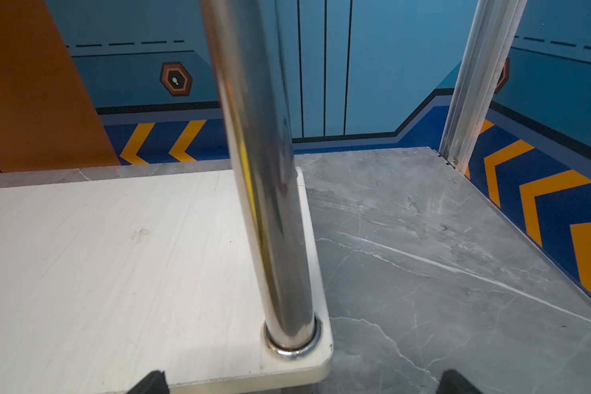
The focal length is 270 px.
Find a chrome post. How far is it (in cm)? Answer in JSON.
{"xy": [245, 62], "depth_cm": 6.0}
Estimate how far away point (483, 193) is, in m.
0.439
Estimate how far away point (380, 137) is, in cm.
48.3
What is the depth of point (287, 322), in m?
0.118
